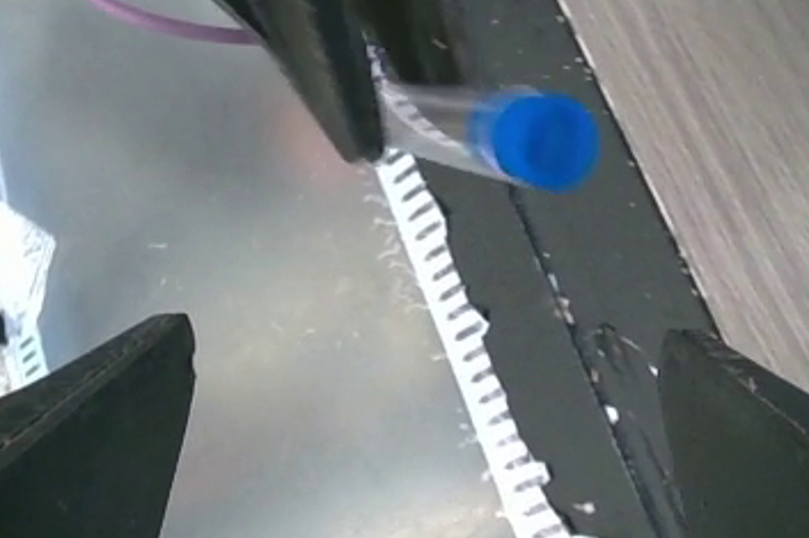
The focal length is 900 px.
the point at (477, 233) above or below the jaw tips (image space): Above
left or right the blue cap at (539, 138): Right
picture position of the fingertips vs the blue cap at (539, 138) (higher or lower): Lower
